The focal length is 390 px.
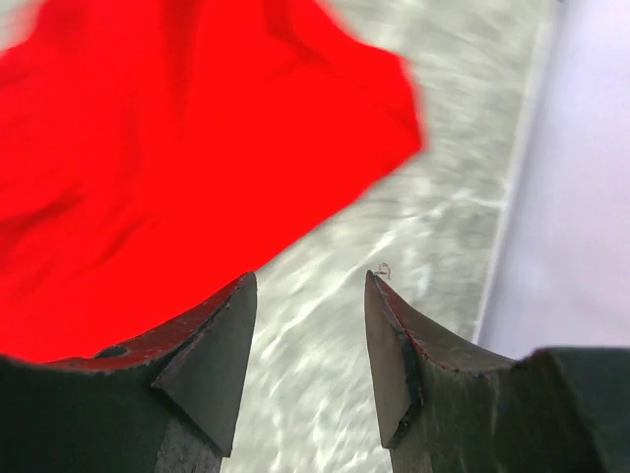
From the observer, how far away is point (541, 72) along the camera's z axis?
1.091ft

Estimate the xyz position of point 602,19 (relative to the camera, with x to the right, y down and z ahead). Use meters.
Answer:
(0.222, -0.171, 0.304)

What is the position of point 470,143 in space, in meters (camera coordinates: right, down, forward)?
(0.126, -0.078, 0.330)

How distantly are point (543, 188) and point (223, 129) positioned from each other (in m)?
0.27

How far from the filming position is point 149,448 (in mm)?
65

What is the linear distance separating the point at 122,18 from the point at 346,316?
0.922ft

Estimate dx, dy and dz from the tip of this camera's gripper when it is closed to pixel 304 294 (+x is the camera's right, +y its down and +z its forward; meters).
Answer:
(-0.010, 0.031, 0.174)

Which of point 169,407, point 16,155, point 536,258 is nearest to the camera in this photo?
point 169,407

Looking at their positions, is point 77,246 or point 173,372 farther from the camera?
point 77,246

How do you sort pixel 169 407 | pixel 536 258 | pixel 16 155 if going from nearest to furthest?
pixel 169 407 < pixel 16 155 < pixel 536 258

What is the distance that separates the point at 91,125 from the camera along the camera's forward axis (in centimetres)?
27.7

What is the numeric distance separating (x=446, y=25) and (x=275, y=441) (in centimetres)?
38.0

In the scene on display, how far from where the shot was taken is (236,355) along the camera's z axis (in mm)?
116

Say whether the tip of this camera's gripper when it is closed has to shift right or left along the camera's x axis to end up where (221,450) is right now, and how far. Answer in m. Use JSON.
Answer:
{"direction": "left", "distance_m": 0.021}

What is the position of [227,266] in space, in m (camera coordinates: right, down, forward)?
(-0.075, 0.025, 0.305)

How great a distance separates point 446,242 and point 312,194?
0.12 m

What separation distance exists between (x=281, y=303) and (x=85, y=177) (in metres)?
0.17

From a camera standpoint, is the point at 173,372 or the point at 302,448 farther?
the point at 302,448

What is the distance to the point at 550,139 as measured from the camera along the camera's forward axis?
329mm

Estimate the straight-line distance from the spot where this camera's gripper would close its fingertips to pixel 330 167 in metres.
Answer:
0.18

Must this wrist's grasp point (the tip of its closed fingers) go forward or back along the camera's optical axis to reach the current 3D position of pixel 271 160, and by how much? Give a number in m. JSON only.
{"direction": "forward", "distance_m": 0.154}

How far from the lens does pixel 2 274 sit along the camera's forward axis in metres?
0.28

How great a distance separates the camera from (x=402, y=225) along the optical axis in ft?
1.08

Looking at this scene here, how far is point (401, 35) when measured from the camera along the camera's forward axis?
313 millimetres

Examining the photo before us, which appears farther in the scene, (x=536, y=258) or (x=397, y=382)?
(x=536, y=258)

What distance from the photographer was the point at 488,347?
0.35 meters

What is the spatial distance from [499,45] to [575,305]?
21.9 cm
